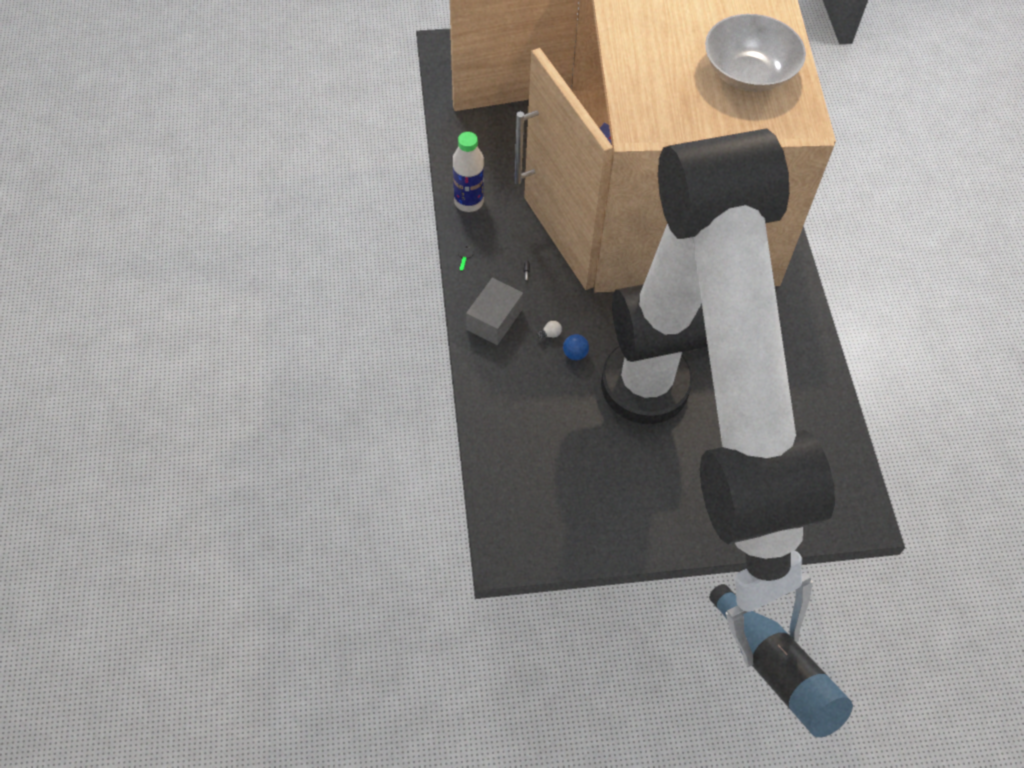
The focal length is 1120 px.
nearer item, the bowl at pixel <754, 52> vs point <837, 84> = the bowl at pixel <754, 52>
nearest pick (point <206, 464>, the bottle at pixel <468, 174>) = the bottle at pixel <468, 174>
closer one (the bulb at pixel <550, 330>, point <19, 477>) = the bulb at pixel <550, 330>
